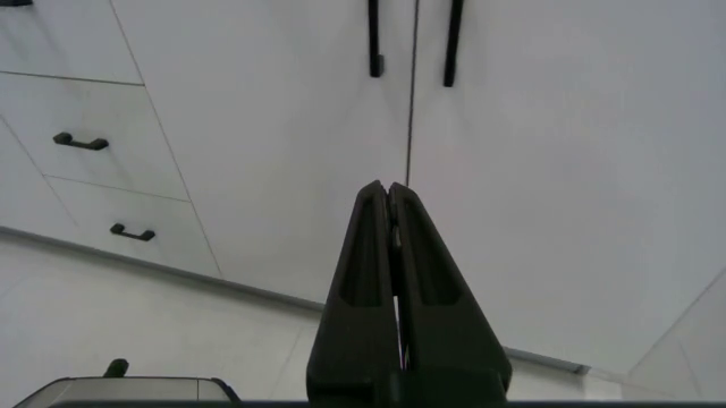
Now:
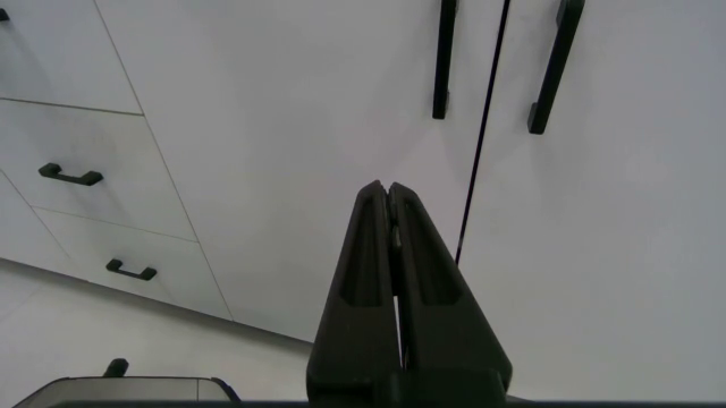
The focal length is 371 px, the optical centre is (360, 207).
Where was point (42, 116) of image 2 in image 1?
[57, 89]
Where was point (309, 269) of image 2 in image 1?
[284, 221]
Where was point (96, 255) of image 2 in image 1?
[101, 220]
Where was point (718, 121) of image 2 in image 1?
[581, 74]
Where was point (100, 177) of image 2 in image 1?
[106, 143]
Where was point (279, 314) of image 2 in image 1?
[262, 268]
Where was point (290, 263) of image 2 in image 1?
[269, 217]
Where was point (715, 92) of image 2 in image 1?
[574, 51]
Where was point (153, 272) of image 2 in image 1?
[152, 234]
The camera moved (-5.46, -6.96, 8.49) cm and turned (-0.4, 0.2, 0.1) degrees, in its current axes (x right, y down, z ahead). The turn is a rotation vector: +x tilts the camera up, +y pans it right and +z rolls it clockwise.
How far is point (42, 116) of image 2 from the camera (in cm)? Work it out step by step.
In image 1: (57, 89)
Lens distortion: small
With the camera's turn undone = (57, 89) rotated by (0.4, -0.2, -0.1) degrees = (54, 86)
Shift in y = 86 - 116 = -30 px
Pixels from centre = 86 - 207 = -121 px
Depth = (focal length × move down - pixels from centre × move ahead) / shift = (371 × (-6.96) - (-121) × 8.49) / (-30) = (-2582.16 - (-1027.29)) / (-30) = -1554.87 / (-30) = 51.8 cm
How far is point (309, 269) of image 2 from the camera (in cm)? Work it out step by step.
In image 1: (284, 221)
Lens distortion: small
With the camera's turn undone = (284, 221) rotated by (0.4, -0.2, -0.1) degrees = (283, 219)
Shift in y = 219 - 269 = -50 px
Pixels from centre = 219 - 207 = 12 px
Depth = (focal length × move down - pixels from centre × move ahead) / shift = (371 × (-6.96) - 12 × 8.49) / (-50) = (-2582.16 - 101.88) / (-50) = -2684.04 / (-50) = 53.7 cm
